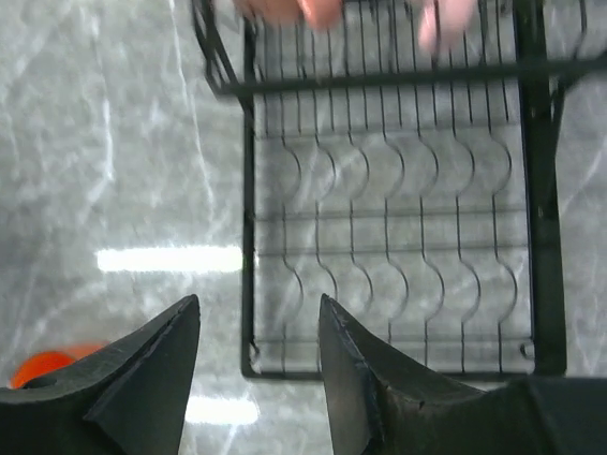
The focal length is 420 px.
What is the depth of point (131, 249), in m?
0.487
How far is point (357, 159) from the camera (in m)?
0.462
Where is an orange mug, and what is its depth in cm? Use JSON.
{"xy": [45, 362], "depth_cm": 40.7}
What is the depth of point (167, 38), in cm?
50.4
